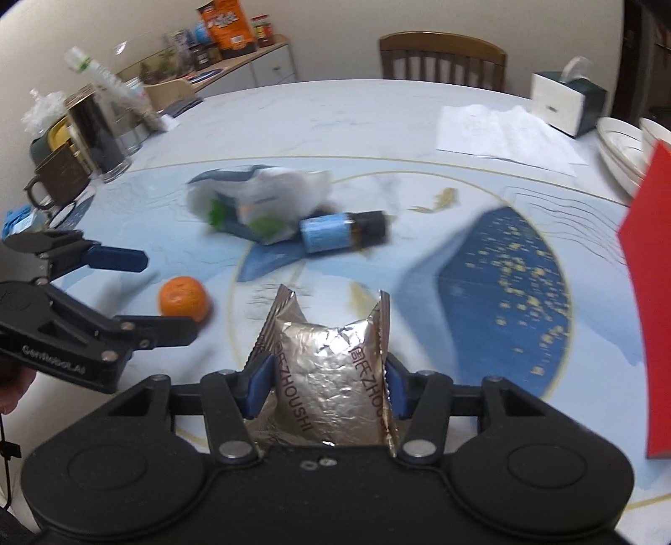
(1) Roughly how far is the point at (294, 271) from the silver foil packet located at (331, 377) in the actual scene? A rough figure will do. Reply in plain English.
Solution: It's about 0.12 meters.
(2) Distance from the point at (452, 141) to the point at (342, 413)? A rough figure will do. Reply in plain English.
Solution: About 0.32 meters.
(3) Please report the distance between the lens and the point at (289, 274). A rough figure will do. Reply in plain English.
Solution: Close to 0.23 meters.
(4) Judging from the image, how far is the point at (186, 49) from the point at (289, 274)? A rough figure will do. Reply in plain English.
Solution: About 1.10 meters, straight-line.
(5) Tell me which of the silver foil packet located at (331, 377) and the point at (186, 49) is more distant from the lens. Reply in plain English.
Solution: That would be the point at (186, 49).
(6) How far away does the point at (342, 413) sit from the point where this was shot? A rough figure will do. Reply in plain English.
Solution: Approximately 0.12 meters.
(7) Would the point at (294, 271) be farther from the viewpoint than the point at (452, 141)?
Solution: no
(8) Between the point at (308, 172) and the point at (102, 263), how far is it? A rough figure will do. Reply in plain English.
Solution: Roughly 0.18 meters.
